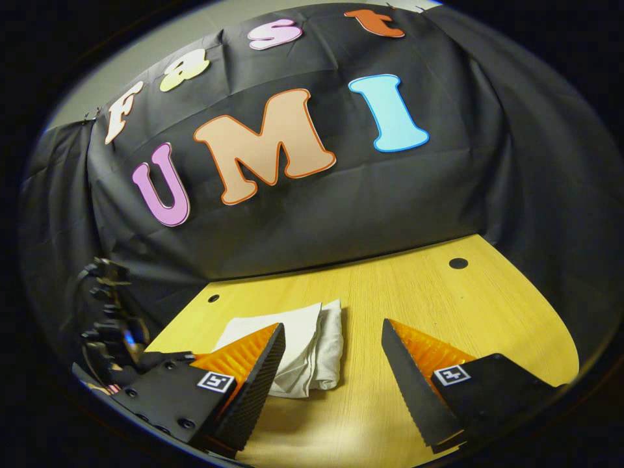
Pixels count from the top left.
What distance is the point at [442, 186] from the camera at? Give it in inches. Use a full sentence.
In camera coordinates, the point at [442, 186] has a depth of 21.5 in.
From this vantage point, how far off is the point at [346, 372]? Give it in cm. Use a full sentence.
From the lens, the point at [346, 372] is about 32.8 cm away.
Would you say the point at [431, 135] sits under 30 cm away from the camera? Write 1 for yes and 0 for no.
0
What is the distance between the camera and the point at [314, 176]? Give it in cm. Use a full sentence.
The distance between the lens and the point at [314, 176] is 62.2 cm.
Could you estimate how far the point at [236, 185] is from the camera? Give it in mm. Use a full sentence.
In this image, the depth of the point at [236, 185] is roughly 651 mm.
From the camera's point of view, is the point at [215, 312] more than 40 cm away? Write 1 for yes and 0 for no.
1
